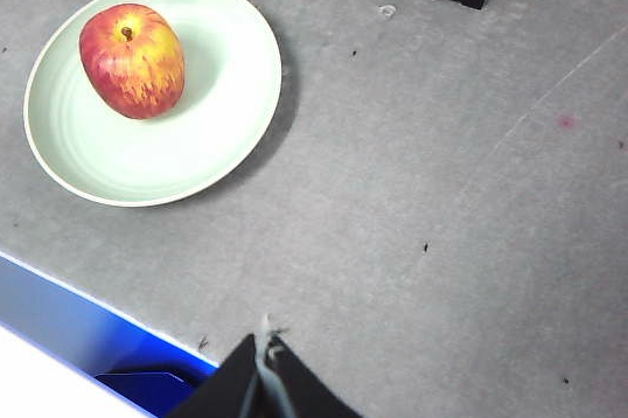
<question>Which direction, left or right, would you tug the apple to get it farther from the middle of the image?</question>
<answer>left</answer>
<question>If the plate at column 112, row 159 were pushed directly toward the centre of the photo, which way would it move in the image, left or right?</question>
<answer>right</answer>
